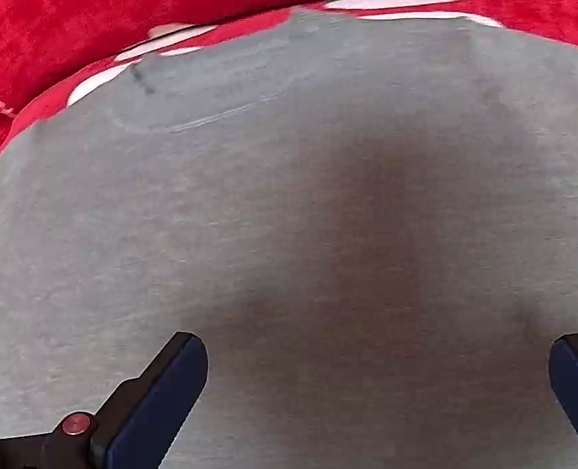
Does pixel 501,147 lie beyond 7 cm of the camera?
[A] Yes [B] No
[A]
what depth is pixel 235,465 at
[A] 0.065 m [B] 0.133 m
[B]
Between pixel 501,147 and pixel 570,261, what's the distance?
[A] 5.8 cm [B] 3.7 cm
[A]
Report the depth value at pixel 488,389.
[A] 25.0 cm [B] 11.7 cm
[B]
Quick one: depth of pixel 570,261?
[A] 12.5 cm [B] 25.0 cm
[A]
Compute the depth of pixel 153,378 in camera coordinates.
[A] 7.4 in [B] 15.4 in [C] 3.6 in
[C]
